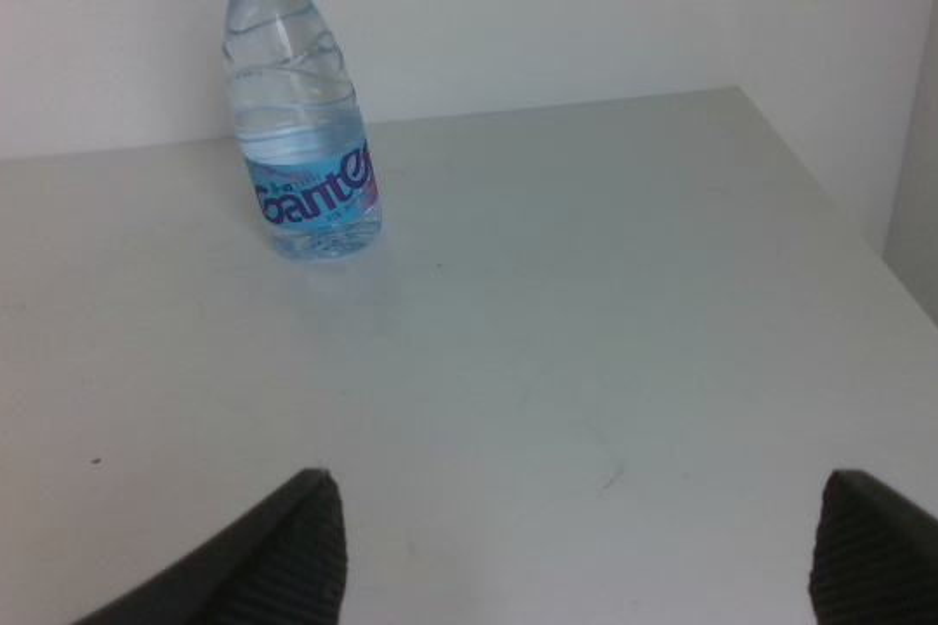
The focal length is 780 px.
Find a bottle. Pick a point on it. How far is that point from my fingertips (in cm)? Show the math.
Where the fingertips would meet: pixel (576, 528), depth: about 11.9 cm
Bottle: pixel (290, 92), depth: about 40.6 cm
Ahead = object depth - fingertip depth = 40.6 - 11.9 = 28.7 cm
Right of the fingertips: about -13.0 cm
Down from the fingertips: about -14.7 cm
Straight-line distance = sqrt(ahead^2 + right^2 + down^2) = sqrt(28.7^2 + (-13.0)^2 + (-14.7)^2) = 34.8 cm
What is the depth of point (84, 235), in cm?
50.9
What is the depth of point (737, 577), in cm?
26.4
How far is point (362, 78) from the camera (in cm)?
61.3
